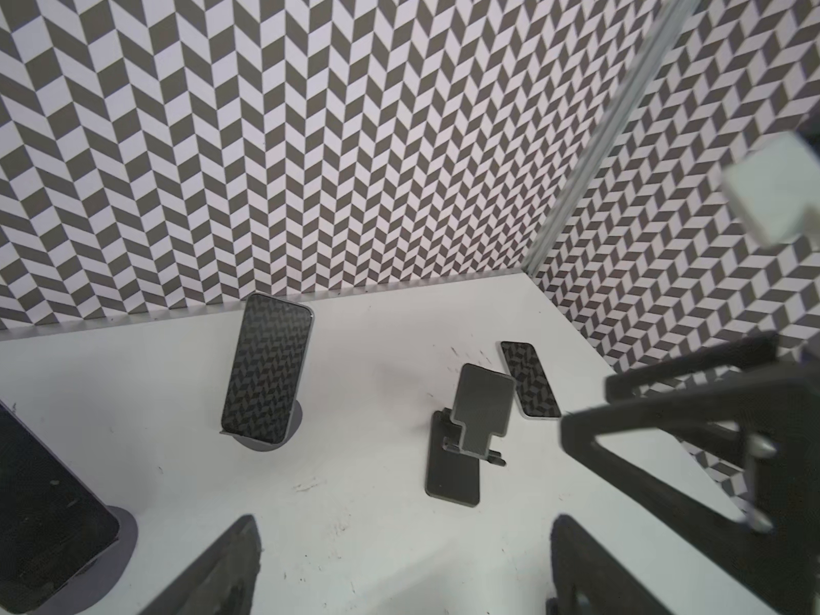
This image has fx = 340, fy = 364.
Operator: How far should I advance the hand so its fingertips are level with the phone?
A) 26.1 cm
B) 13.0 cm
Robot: A) 26.1 cm
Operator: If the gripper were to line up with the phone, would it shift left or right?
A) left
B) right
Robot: A) left
